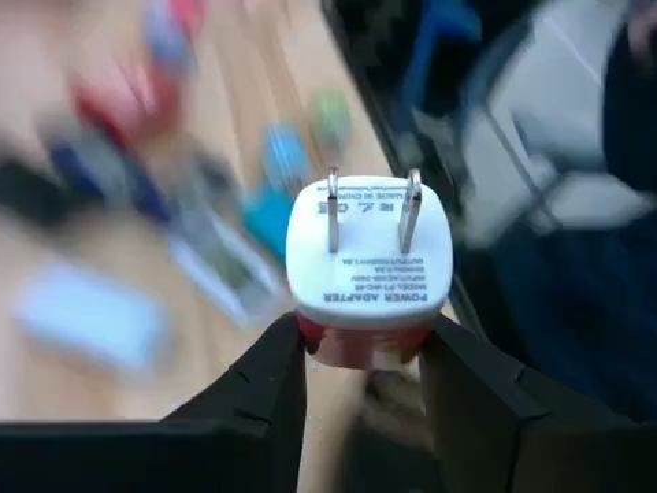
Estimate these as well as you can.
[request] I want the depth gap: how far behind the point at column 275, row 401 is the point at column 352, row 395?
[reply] Looks like 20 cm.
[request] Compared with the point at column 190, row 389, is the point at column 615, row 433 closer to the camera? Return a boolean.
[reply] True
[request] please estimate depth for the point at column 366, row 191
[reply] Approximately 9 cm.
